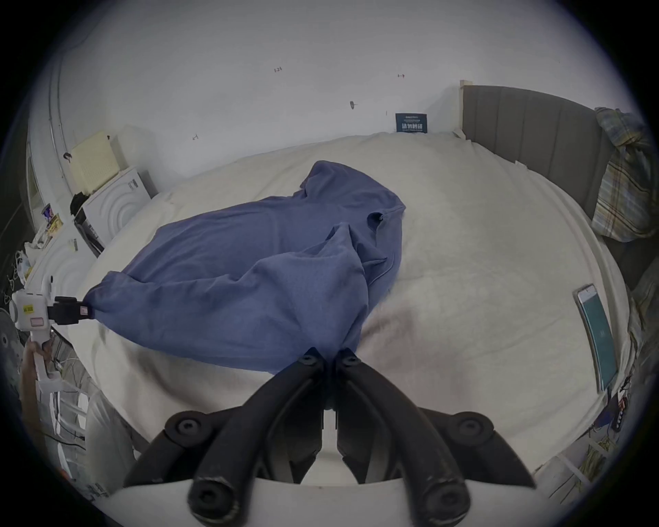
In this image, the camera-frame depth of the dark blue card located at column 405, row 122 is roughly eighty centimetres.
